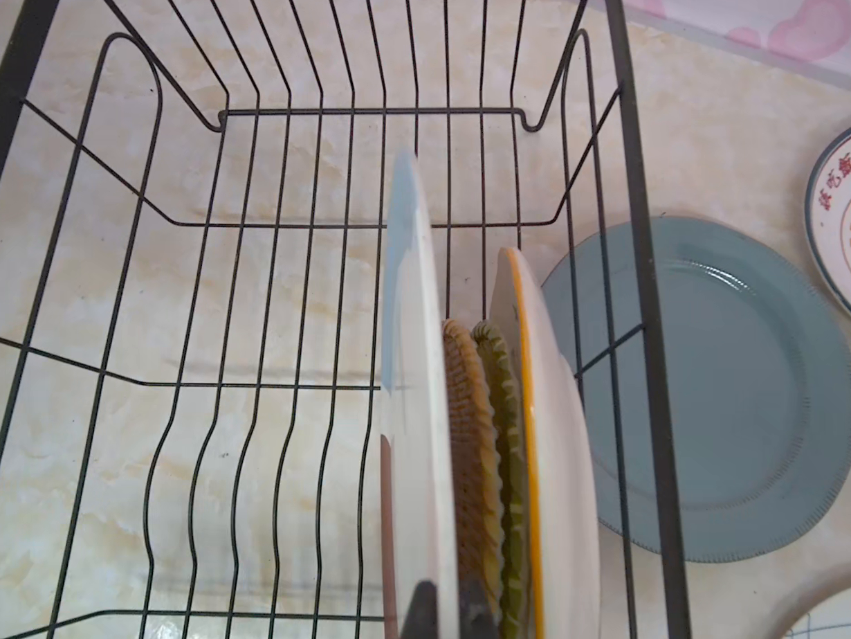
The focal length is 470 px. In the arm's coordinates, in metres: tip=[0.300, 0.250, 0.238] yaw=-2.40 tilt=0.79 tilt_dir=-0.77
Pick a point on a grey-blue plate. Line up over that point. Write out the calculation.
Grey-blue plate: at (763, 377)
Going straight down, the gripper lands at: (457, 539)
Offset right in the image ≈ 0.216 m
Offset up in the image ≈ 0.099 m
Image right, in the arm's axes = (cos(yaw), sin(yaw)) = (cos(-2.40), sin(-2.40)) = (-0.737, -0.675)
Image up, in the arm's axes = (-sin(yaw), cos(yaw)) = (0.675, -0.737)
Move = offset right · image right + offset up · image up = 0.216 · (-0.737, -0.675) + 0.099 · (0.675, -0.737) = (-0.092, -0.219) m
Target = tip + move = (0.300, 0.250) + (-0.092, -0.219) = (0.208, 0.031) m
Distance to move = √((-0.092)² + (-0.219)²) = 0.238 m
Lined up before the move (within 0.02 m)? 0.238 ≥ 0.02, so no
